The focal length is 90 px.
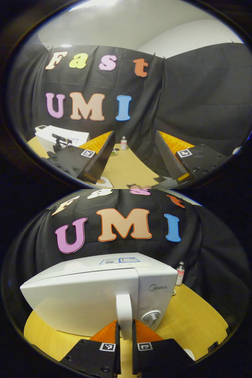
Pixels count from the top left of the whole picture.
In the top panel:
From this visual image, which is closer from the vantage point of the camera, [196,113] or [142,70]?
[196,113]

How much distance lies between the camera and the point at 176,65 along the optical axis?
83.5 cm

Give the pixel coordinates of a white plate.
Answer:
(103,182)

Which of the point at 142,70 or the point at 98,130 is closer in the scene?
the point at 98,130

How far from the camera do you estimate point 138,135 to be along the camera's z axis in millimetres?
935

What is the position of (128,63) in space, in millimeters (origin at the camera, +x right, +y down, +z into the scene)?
(22, -432, 961)

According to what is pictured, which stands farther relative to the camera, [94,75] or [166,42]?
[166,42]

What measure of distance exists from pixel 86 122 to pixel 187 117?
992 millimetres

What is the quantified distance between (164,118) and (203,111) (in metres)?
0.469

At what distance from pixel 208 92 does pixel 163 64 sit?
807 millimetres

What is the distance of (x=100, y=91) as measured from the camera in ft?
2.790

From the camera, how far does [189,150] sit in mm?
50

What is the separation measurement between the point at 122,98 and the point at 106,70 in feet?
1.292

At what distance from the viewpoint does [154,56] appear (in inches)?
41.90

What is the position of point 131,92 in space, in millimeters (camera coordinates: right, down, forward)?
(54, -25, 937)

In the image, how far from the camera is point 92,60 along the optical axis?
85.4cm

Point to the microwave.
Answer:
[47,133]

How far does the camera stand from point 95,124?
2.611 ft

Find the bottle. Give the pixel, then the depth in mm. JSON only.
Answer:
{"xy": [124, 143], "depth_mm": 717}

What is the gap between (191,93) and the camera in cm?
60.9
